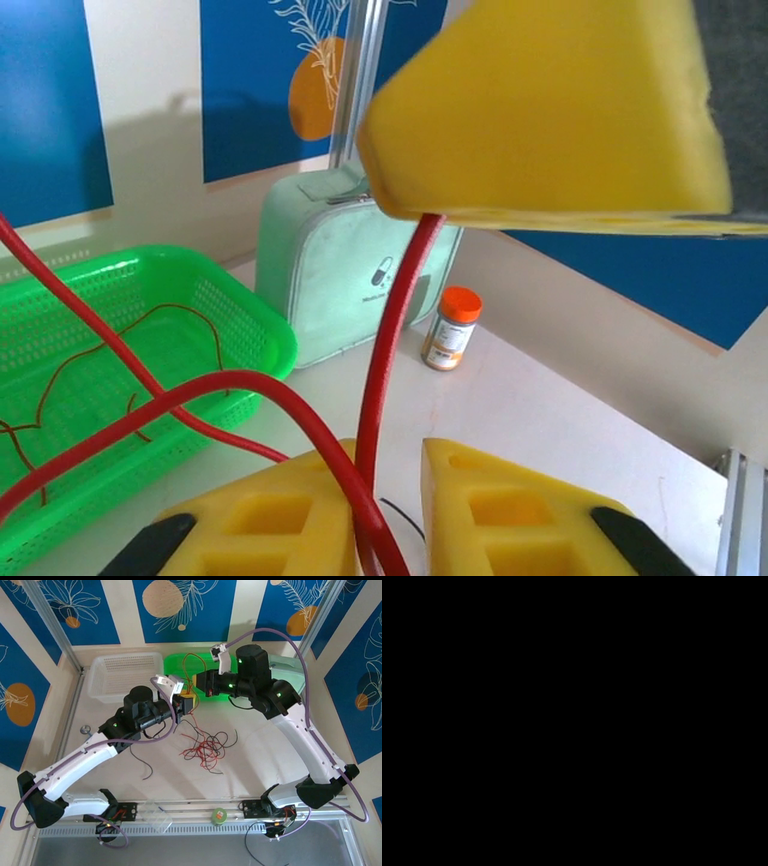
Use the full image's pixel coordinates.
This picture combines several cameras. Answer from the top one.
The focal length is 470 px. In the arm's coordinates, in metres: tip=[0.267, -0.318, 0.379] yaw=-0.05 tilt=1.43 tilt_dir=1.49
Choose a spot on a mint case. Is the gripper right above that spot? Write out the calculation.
Mint case: at (348, 264)
Where the gripper would land: (392, 462)
Gap right in the image ≈ -0.007 m
Gap up in the image ≈ 0.388 m
Image right, in the arm's axes = (cos(yaw), sin(yaw)) = (cos(-0.05), sin(-0.05)) = (0.999, -0.050)
Image up, in the arm's axes = (-sin(yaw), cos(yaw)) = (0.050, 0.999)
Move = gap right × image right + gap up × image up = -0.007 × (0.999, -0.050) + 0.388 × (0.050, 0.999) = (0.012, 0.388) m
Target = tip + move = (0.267, -0.318) + (0.012, 0.388) = (0.279, 0.070) m
Length of the move = √(0.012² + 0.388²) = 0.388 m
Lined up (within 0.02 m)? 0.388 ≥ 0.02, so no
